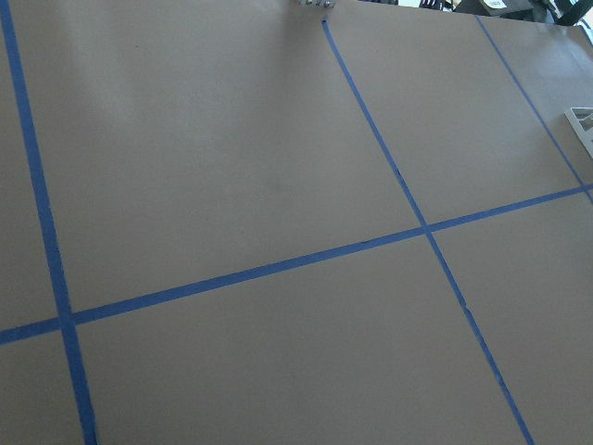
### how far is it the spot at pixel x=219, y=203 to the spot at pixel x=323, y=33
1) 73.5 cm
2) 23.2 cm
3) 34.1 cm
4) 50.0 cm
3

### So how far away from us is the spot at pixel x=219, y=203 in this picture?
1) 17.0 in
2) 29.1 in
1

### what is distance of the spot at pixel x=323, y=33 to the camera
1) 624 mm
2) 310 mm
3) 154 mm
1

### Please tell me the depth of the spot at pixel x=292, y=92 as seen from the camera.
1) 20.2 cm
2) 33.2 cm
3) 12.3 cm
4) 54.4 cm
4

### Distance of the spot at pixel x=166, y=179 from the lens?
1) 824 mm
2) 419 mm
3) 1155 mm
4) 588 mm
2

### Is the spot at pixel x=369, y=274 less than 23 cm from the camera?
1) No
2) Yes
1

